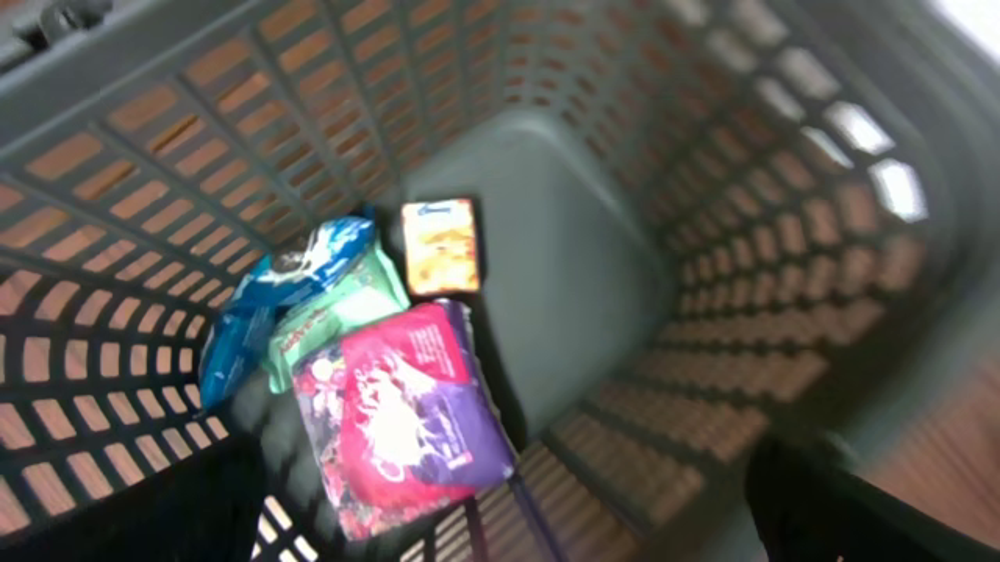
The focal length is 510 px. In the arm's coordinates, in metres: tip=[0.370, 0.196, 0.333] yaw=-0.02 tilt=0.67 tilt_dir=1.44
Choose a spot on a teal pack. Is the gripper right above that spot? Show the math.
Teal pack: at (366, 297)
Going straight down, the gripper lands at: (466, 408)
Gap right in the picture ≈ -0.076 m
Gap up in the picture ≈ 0.079 m
Picture right, in the arm's axes = (cos(yaw), sin(yaw)) = (cos(-0.02), sin(-0.02)) = (1.000, -0.020)
Picture up, in the arm's axes = (-sin(yaw), cos(yaw)) = (0.020, 1.000)
Move = gap right × picture right + gap up × picture up = -0.076 × (1.000, -0.020) + 0.079 × (0.020, 1.000) = (-0.074, 0.081) m
New position = tip + move = (0.370, 0.196) + (-0.074, 0.081) = (0.296, 0.277) m
Distance to move = √((-0.074)² + 0.081²) = 0.110 m
Lined up (within 0.02 m)? 0.110 ≥ 0.02, so no
